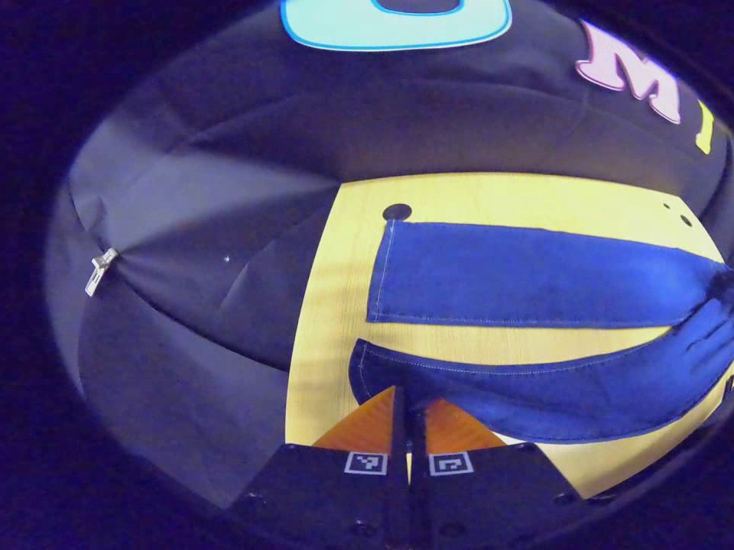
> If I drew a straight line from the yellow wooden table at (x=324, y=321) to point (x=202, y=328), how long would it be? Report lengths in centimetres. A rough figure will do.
I'd say 45 cm.
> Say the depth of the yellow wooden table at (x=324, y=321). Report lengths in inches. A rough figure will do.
Close to 12 in.
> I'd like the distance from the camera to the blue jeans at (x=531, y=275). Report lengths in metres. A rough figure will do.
About 0.27 m.
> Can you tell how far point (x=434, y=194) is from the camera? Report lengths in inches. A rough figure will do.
It's roughly 16 in from the lens.
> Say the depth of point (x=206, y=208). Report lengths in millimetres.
About 382 mm.
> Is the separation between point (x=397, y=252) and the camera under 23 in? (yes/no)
Yes.
